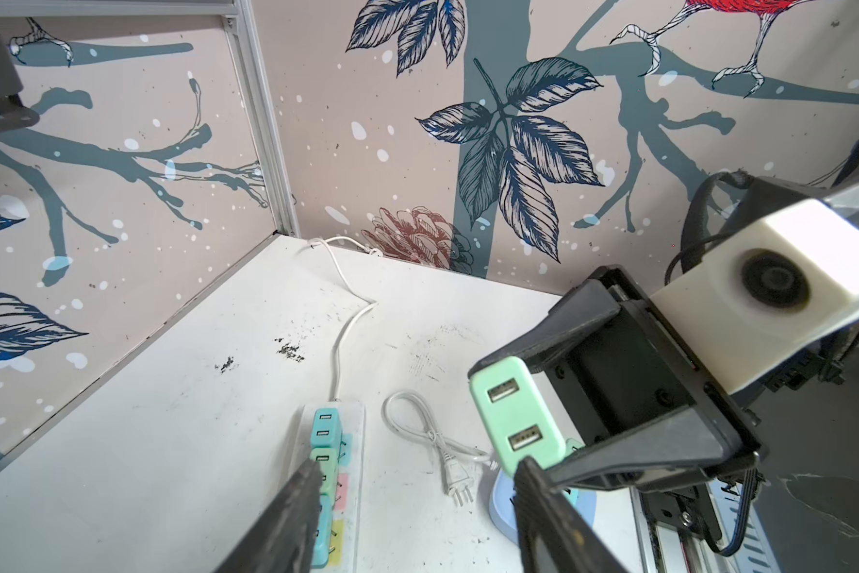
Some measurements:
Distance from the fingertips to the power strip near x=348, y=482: 307mm.
